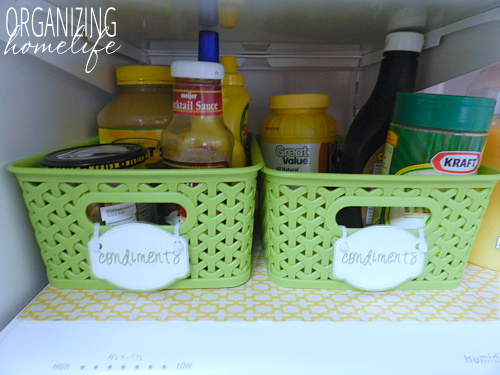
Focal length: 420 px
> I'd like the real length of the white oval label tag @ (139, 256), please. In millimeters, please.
roughly 77 mm
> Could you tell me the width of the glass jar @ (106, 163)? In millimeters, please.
roughly 88 mm
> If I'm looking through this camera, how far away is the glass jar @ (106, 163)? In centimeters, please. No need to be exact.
roughly 32 cm
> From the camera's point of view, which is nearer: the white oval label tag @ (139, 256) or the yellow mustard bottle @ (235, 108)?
the white oval label tag
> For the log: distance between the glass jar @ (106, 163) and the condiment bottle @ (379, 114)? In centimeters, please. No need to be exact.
roughly 27 cm
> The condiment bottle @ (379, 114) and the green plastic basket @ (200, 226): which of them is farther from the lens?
the condiment bottle
